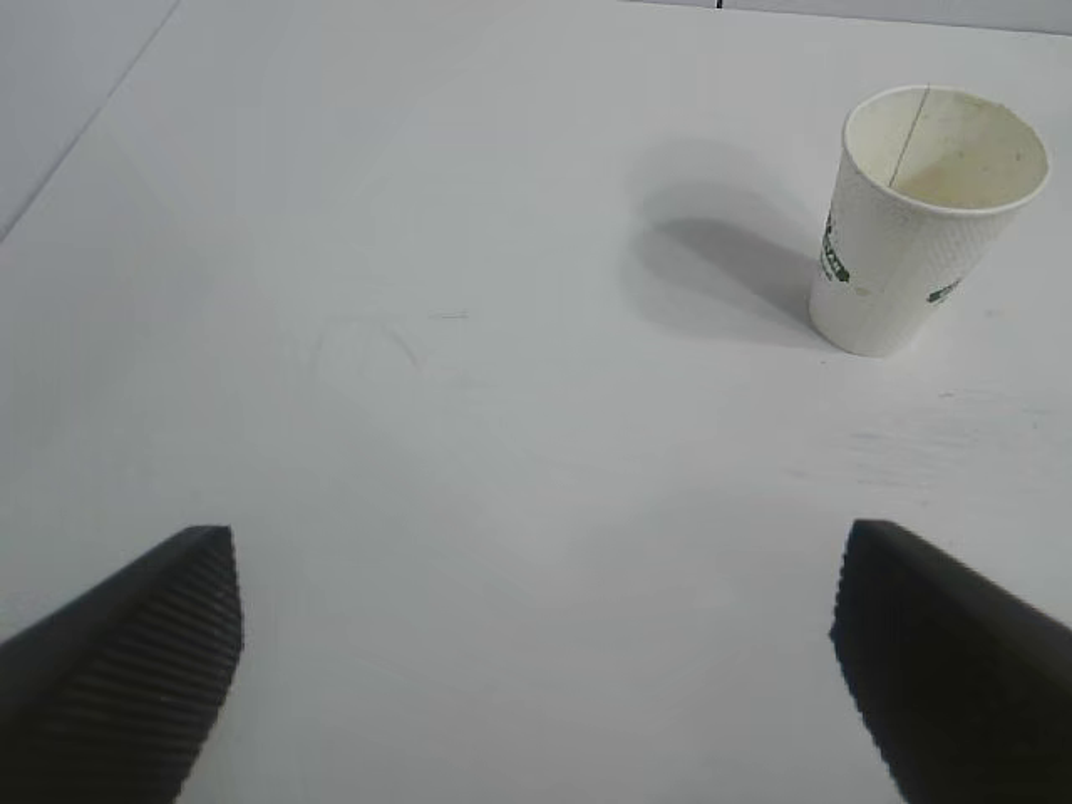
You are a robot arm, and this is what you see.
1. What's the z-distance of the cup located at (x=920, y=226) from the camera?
Approximately 36.7cm
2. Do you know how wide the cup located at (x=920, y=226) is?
Approximately 7.8cm
